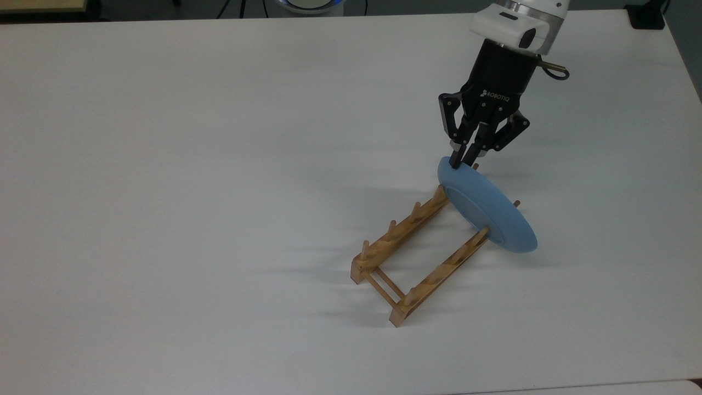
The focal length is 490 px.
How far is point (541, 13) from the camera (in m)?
0.575
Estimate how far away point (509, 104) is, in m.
0.661
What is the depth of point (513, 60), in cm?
60.7
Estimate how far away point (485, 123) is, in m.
0.678
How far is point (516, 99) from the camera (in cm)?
65.9
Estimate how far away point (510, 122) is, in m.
0.681
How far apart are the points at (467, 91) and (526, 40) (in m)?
0.103
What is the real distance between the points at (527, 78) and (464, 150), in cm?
12.5
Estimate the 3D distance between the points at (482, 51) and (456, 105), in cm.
7.5
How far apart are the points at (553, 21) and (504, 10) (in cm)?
6.1
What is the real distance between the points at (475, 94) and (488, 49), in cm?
6.0
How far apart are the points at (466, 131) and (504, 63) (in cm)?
10.4
